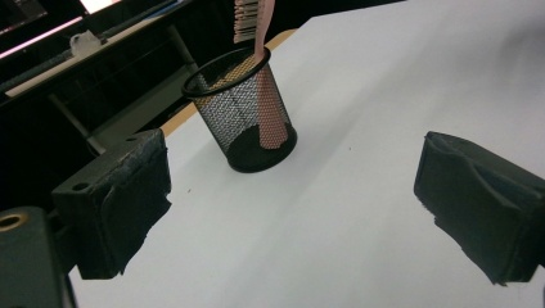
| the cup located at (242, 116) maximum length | 12.7 cm. |
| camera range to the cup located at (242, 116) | 24.9 cm. |
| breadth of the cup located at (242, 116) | 7.5 cm. |
